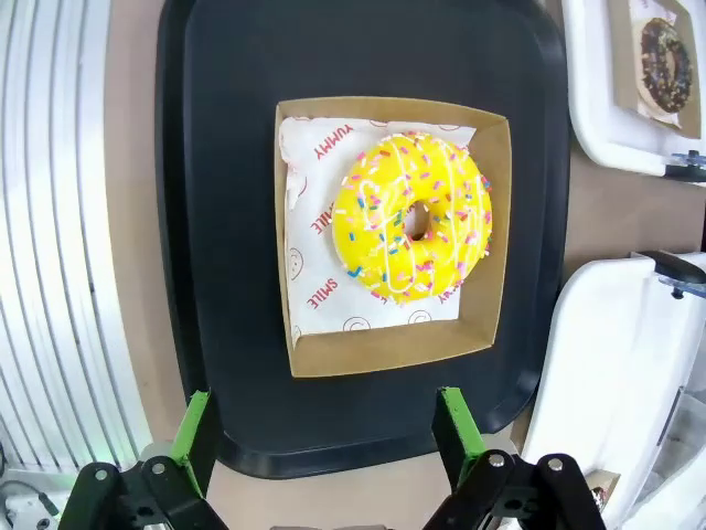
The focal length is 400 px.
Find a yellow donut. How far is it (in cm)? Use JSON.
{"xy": [410, 168], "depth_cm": 19.4}
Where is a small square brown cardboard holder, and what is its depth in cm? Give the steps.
Position in the image: (371, 350)
Opposite edges: (393, 98), (393, 368)
Apparent size = 368 - 98 = 270 px
Actual size ≈ 15.3 cm
Depth = focal length · actual size / apparent size = 400 · 15.3 / 270 = 22.7 cm
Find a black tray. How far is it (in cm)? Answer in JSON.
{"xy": [236, 57], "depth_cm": 19.5}
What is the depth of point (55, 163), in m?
0.179
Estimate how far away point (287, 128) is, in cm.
20.7
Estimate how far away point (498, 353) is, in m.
0.291
